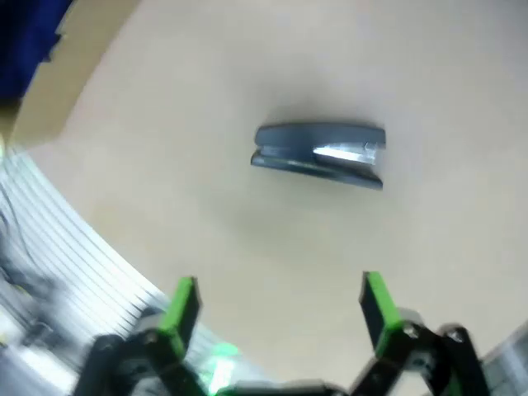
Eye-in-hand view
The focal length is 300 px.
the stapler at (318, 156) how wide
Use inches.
Somewhere near 1.9 in.
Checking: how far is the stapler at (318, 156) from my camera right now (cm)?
It's 25.2 cm away.
